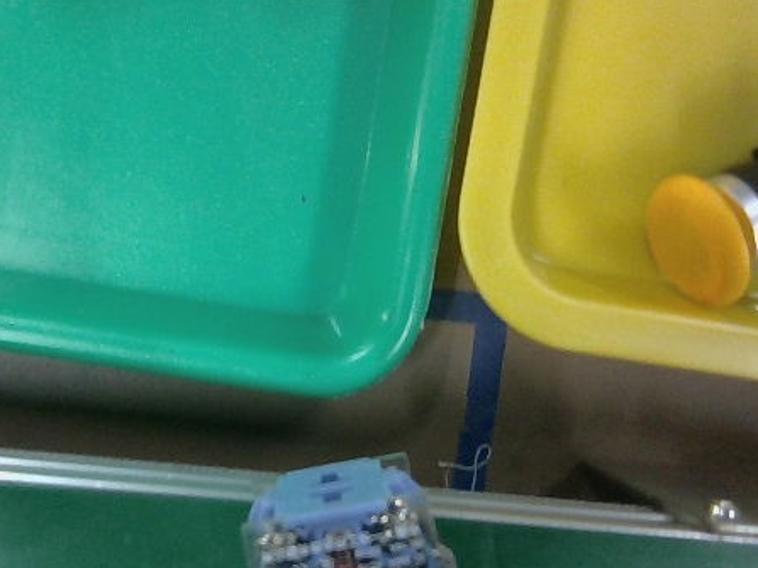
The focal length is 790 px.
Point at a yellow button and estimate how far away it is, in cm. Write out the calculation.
Position in the image: (699, 229)
Edges: (654, 192), (747, 286)
Size in the image = √((747 - 654)² + (286 - 192)²) = 132 px
True size ≈ 3.6 cm
Depth = focal length × true size / size in the image = 790 × 3.6 / 132 = 21.5 cm
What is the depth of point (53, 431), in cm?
24.5
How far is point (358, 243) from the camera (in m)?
0.236
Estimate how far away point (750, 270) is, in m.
0.211
